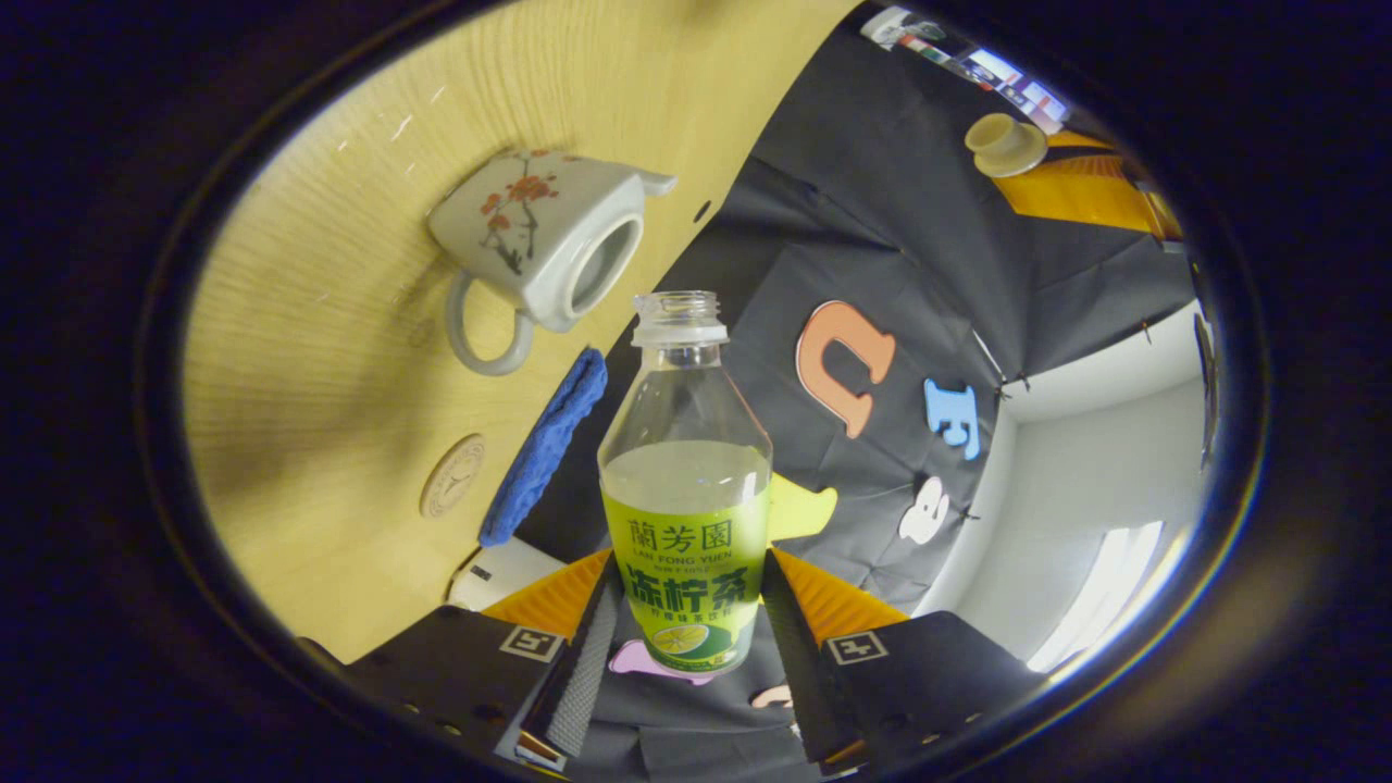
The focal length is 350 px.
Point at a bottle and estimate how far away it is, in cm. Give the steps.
Position in the image: (683, 449)
Edge pixels: (600, 478), (767, 486)
Span in the image = √((767 - 600)² + (486 - 478)²) = 167 px
Actual span ≈ 5.2 cm
Distance = focal length × actual span / span in the image = 350 × 5.2 / 167 = 10.9 cm
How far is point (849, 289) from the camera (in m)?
0.852
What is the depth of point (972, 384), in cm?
103.9
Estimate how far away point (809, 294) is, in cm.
80.1
